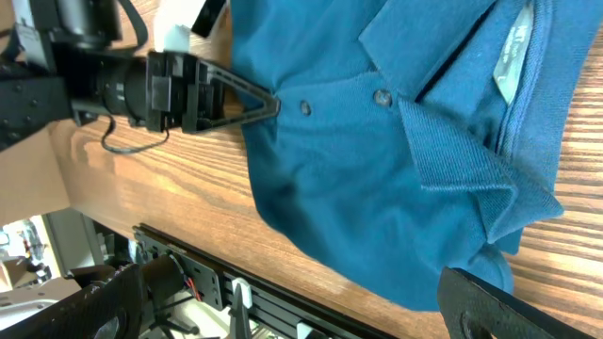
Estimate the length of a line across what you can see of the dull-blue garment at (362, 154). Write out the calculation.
True size ≈ 25.0 cm
Edge pixels: (248, 154), (558, 154)
Apparent size = 558 - 248 = 310 px
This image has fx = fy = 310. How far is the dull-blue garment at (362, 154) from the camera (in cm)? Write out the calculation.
Distance = focal length · true size / apparent size = 310 · 25.0 / 310 = 25.0 cm
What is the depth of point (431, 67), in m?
0.191
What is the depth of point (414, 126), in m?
0.193
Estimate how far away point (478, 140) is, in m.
0.175
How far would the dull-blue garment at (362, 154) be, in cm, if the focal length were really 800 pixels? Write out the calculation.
Distance = focal length · true size / apparent size = 800 · 25.0 / 310 = 64.5 cm
